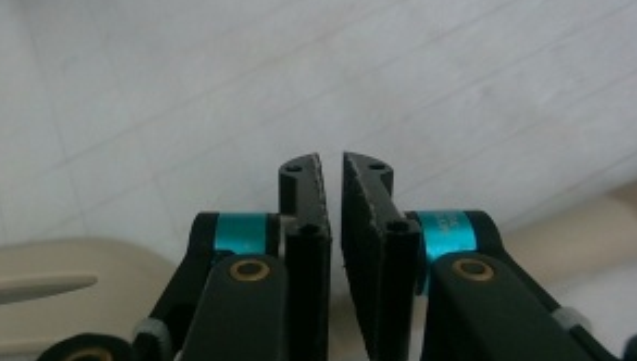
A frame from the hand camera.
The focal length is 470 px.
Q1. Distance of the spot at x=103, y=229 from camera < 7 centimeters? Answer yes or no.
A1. no

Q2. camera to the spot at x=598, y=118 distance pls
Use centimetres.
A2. 13.2

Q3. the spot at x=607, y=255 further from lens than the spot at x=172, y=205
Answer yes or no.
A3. no

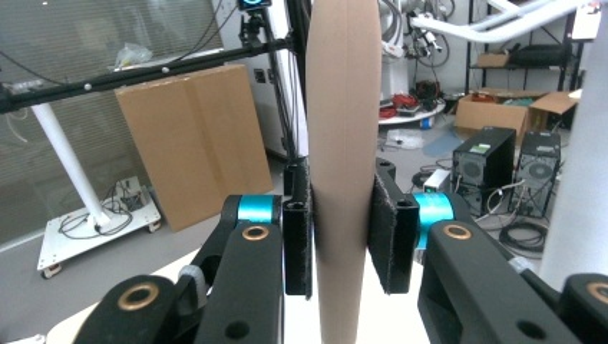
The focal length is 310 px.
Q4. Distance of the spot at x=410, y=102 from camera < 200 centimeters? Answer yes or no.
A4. no

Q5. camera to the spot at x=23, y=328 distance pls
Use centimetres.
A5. 148.0

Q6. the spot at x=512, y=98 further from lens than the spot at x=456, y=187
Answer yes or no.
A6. yes

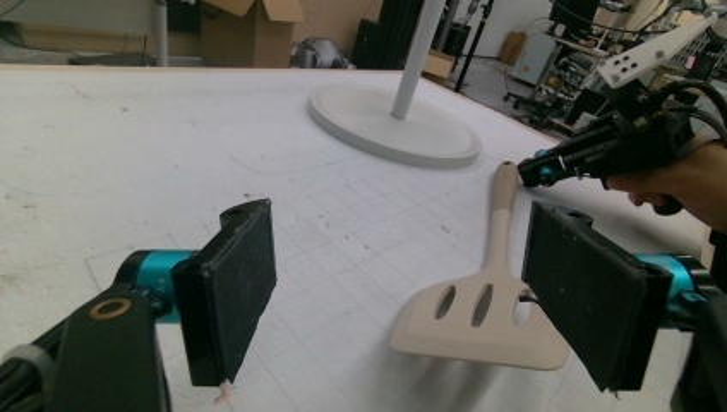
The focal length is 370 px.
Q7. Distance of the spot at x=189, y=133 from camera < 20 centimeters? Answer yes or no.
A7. no

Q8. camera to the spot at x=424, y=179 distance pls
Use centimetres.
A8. 34.7

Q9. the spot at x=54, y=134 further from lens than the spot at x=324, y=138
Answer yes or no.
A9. no

